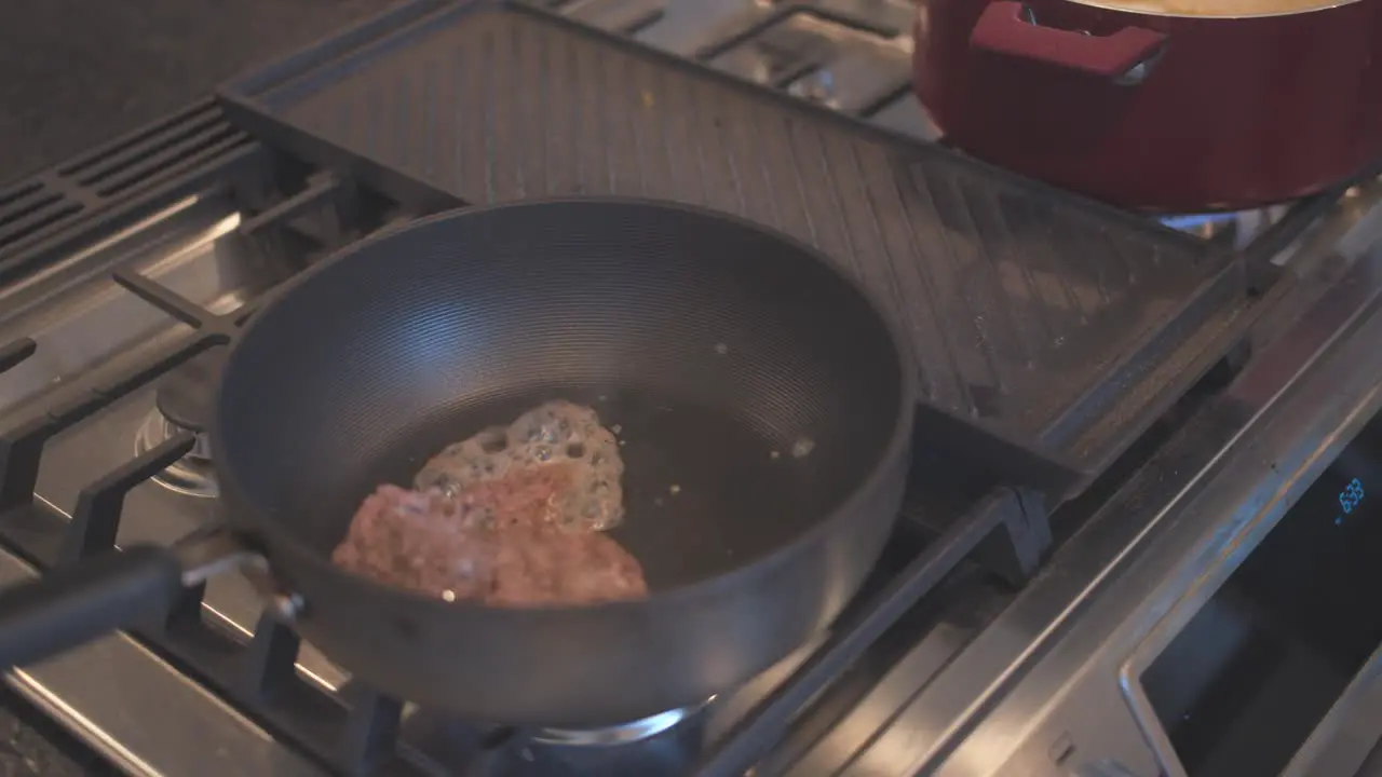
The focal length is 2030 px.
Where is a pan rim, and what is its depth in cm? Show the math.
Pixel: (658, 599)
Opposite edges: (216, 455), (918, 399)
Size in pixels = √((918 − 216)² + (455 − 399)²) = 704 px
True size ≈ 24.6 cm
Distance from the camera = focal length × true size ÷ size in pixels = 2030 × 24.6 ÷ 704 = 70.9 cm
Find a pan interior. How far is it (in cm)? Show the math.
Pixel: (593, 334)
Opposite edges: (228, 367), (897, 378)
Size in pixels = √((897 − 228)² + (378 − 367)²) = 669 px
True size ≈ 28.6 cm
Distance from the camera = focal length × true size ÷ size in pixels = 2030 × 28.6 ÷ 669 = 86.8 cm
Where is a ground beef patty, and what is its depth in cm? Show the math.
Pixel: (489, 545)
Opposite edges: (349, 531), (639, 564)
Size in pixels = √((639 − 349)² + (564 − 531)²) = 292 px
True size ≈ 11.0 cm
Distance from the camera = focal length × true size ÷ size in pixels = 2030 × 11.0 ÷ 292 = 76.5 cm
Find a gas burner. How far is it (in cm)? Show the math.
Pixel: (618, 731)
Opposite edges: (533, 741), (714, 699)
Size in pixels = √((714 − 533)² + (741 − 699)²) = 186 px
True size ≈ 7.1 cm
Distance from the camera = focal length × true size ÷ size in pixels = 2030 × 7.1 ÷ 186 = 77.5 cm
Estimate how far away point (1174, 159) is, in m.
0.955
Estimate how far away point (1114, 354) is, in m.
0.882
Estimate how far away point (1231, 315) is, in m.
0.915
